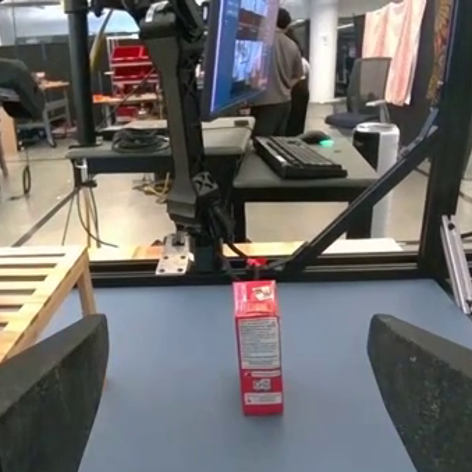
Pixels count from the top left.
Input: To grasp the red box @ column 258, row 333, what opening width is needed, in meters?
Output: 0.040 meters
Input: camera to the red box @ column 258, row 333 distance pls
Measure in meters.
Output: 0.415 meters
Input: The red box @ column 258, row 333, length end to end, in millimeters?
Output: 133 millimeters
